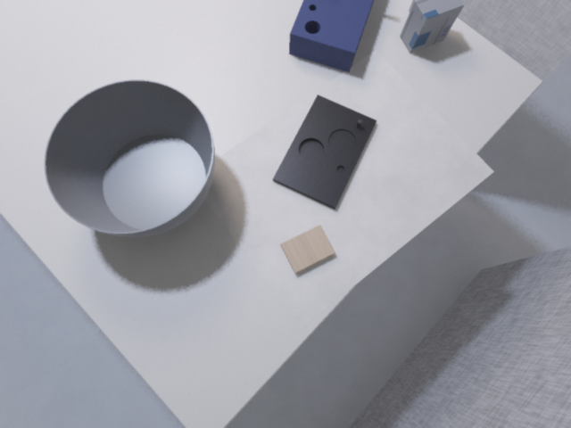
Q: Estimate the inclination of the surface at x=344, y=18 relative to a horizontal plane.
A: 0°
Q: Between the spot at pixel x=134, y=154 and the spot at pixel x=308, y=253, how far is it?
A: 31 centimetres
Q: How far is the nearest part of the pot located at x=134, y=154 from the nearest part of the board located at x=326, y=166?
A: 9 centimetres
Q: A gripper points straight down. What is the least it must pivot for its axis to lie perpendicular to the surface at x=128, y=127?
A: 69°
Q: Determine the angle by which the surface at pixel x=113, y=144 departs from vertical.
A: 23°
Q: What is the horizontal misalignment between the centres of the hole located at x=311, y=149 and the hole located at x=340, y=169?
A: 6 centimetres
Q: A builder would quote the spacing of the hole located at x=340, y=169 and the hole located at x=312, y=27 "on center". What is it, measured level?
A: 23 centimetres
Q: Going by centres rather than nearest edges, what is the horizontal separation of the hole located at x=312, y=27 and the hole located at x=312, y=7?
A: 4 centimetres
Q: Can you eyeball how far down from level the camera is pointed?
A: 74°
